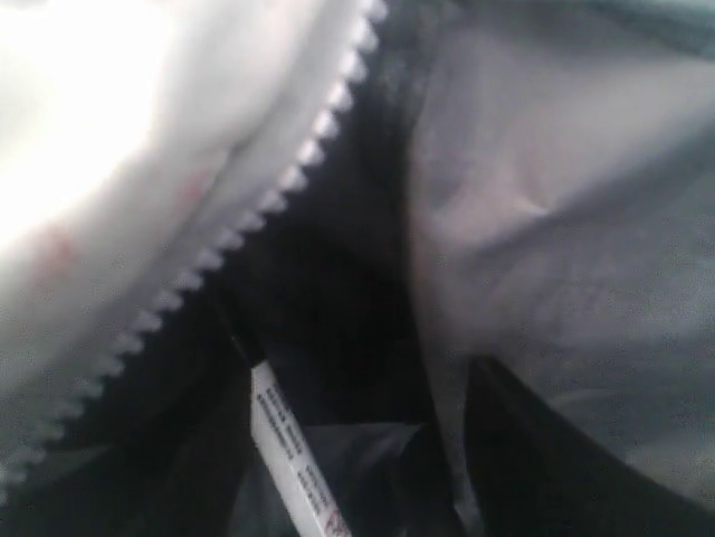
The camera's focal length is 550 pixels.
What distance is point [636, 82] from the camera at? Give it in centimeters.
Roughly 8.0cm.
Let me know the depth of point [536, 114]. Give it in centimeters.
Maybe 8.6cm.
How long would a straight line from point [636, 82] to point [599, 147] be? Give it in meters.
Roughly 0.010m.
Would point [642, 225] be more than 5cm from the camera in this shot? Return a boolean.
true
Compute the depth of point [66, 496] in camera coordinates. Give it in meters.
Roughly 0.066m.
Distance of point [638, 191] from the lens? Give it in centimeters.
The camera is 8.9cm from point [638, 191].
